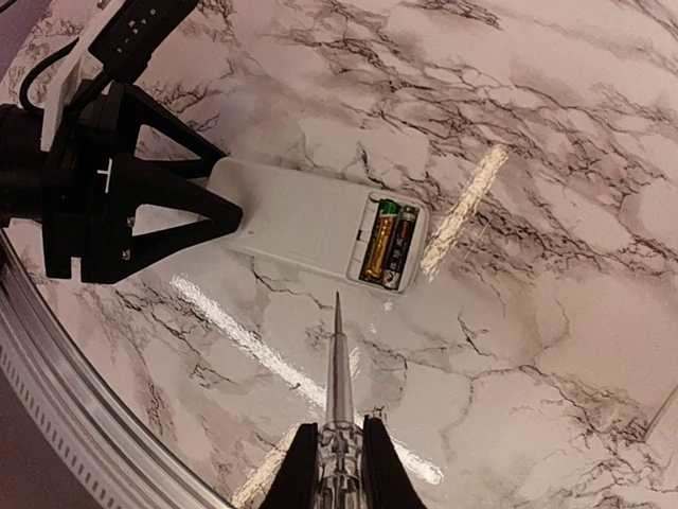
Depth reading at the spot at pixel (x=612, y=418)? Measure in cm. Use a full sentence. The camera sees the spot at pixel (x=612, y=418) at a depth of 16.6 cm.
Which one's nearer, the spot at pixel (x=190, y=109) or the spot at pixel (x=408, y=160)? Use a full sentence. From the camera's viewpoint, the closer of the spot at pixel (x=190, y=109) and the spot at pixel (x=408, y=160) is the spot at pixel (x=408, y=160).
What is the depth value of the spot at pixel (x=392, y=364)? Measure in cm. Use a full sentence. Relative to the camera, the spot at pixel (x=392, y=364) sits at a depth of 20.0 cm.
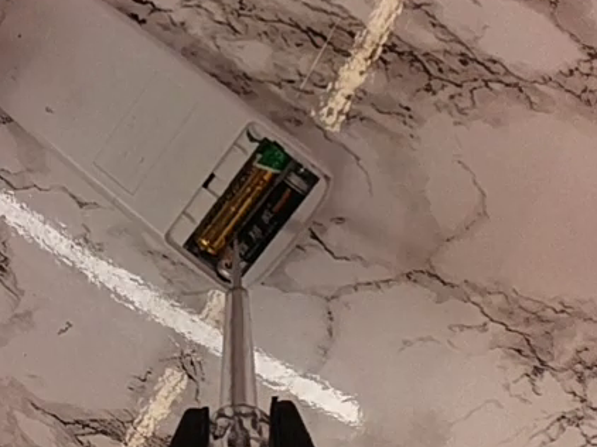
Depth reading at the spot at pixel (x=65, y=193)? Measure in cm. Use a full sentence. The camera sees the spot at pixel (x=65, y=193) at a depth of 17.0 cm.
What is the depth value of the spot at pixel (x=481, y=178)? Measure in cm. Use a full sentence. Relative to the camera, the spot at pixel (x=481, y=178) sits at a depth of 16.6 cm.
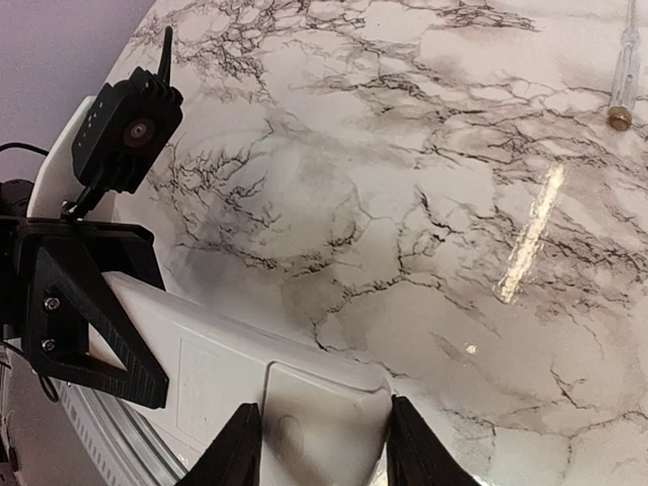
Depth reading at the spot at pixel (x=218, y=53)? Measure in cm. Use a full sentence. The camera sees the spot at pixel (x=218, y=53) at a depth of 29.7 cm.
What is the depth value of the spot at pixel (x=466, y=168)? Measure in cm. Use a full sentence. Relative to the camera, the spot at pixel (x=466, y=168) sits at a depth of 16.9 cm.
